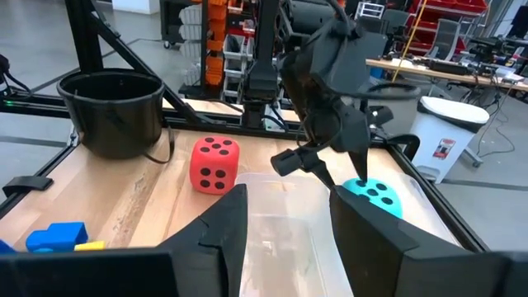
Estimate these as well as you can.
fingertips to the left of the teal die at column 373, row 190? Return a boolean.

true

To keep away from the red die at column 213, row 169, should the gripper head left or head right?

right

